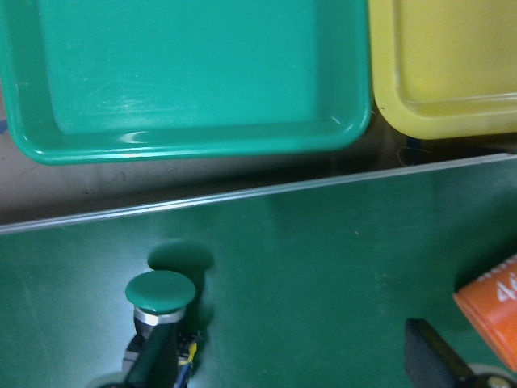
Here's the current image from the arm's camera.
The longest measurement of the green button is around 3.8cm.
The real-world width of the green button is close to 2.3cm.
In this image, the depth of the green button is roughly 20.7cm.
